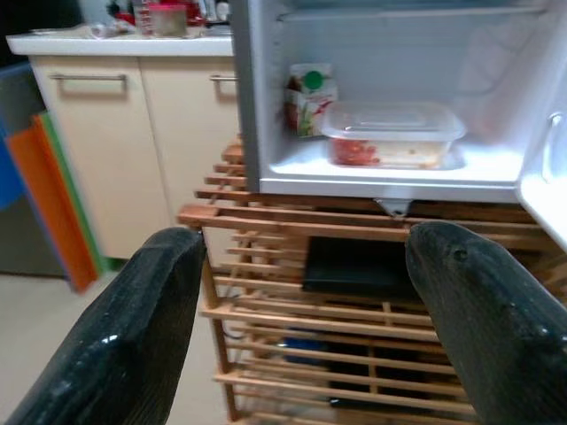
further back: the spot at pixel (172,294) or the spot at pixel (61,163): The spot at pixel (61,163)
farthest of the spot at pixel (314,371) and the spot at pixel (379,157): The spot at pixel (314,371)
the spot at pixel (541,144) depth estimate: 36.9 cm
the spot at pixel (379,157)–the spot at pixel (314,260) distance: 24.7 cm
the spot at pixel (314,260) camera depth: 65.5 cm
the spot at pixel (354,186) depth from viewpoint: 48.2 cm
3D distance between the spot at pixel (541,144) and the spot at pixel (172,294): 42.5 cm
